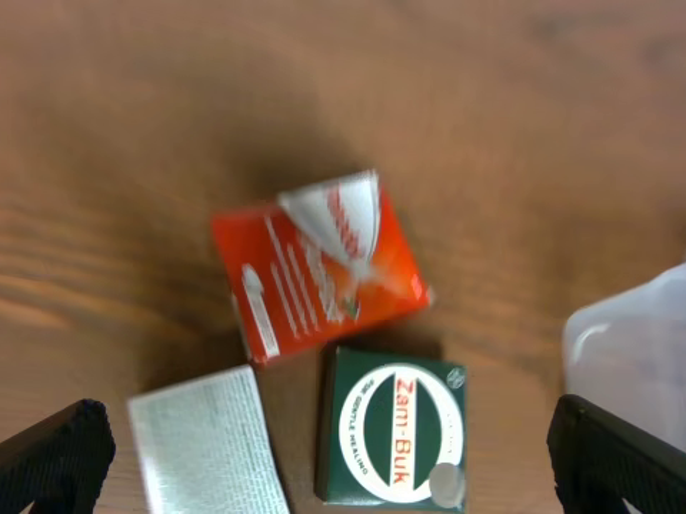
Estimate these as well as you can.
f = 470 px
Measure the sideways offset of the white box at (209,443) from the jaws. Don't use digits.
Answer: left: four centimetres
Measure the sideways offset of the green box at (395,427) from the jaws. Don't use digits.
Answer: right: three centimetres
Is the red box at (325,264) at a distance of less than 6 centimetres from the tips of the gripper fingers?
Answer: no
if the hand moves 20 centimetres straight ahead, does it still fall short of the green box at (395,427)
Answer: no
Vertical offset of the white box at (209,443) w.r.t. gripper axis, end-effector frame. Don't use digits.
Answer: down: seven centimetres
